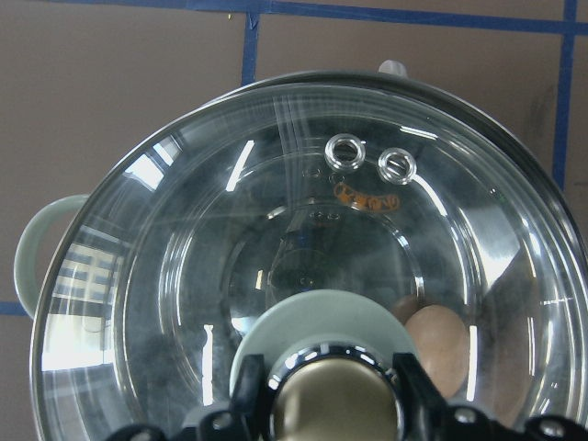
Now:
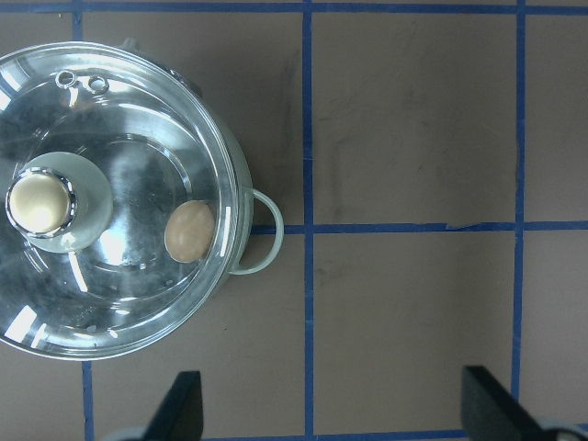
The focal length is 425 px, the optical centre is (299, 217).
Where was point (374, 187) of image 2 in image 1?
out of view
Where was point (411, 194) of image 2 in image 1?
out of view
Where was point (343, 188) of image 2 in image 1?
out of view
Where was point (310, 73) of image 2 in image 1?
[566, 119]
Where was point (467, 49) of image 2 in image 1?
out of view
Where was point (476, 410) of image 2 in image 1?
on the gripper
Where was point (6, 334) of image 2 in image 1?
out of view
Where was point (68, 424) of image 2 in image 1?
out of view
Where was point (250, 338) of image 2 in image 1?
out of view
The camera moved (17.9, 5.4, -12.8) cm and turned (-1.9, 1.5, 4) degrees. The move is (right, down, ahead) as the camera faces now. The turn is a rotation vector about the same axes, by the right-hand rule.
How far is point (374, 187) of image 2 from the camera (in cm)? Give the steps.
In image 1: out of view, so can't triangulate
Depth by eye ≈ 46.4 cm
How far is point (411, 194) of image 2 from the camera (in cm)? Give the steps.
In image 1: out of view, so can't triangulate
Depth by eye ≈ 46.6 cm
